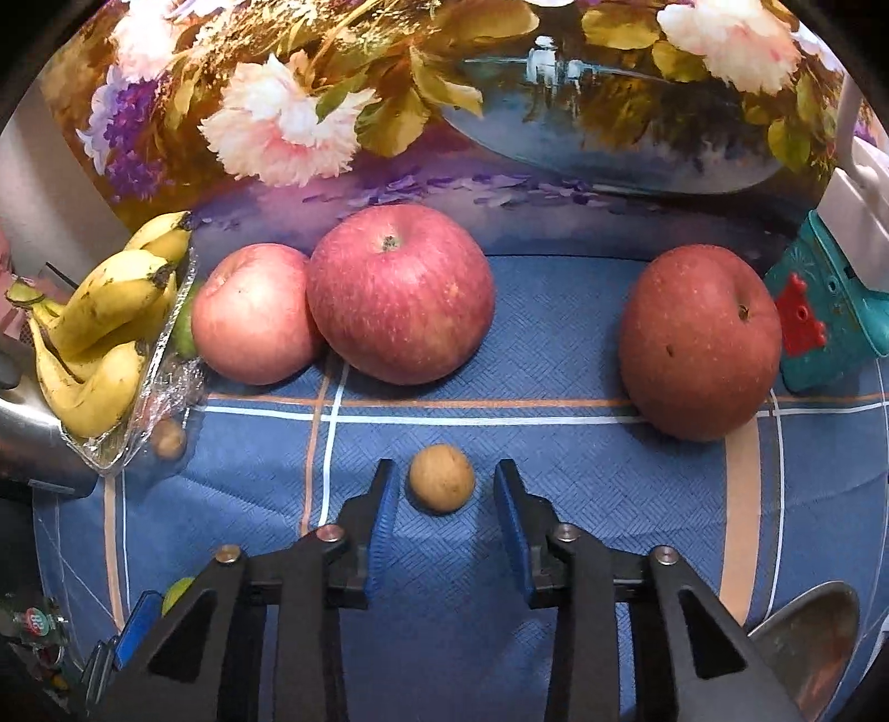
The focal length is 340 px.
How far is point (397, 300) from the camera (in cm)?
11.1
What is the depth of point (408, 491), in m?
0.14
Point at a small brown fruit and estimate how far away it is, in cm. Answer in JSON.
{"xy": [443, 477], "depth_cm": 12.1}
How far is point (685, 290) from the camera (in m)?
0.09
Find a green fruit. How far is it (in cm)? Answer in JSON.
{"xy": [183, 342], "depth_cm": 14.9}
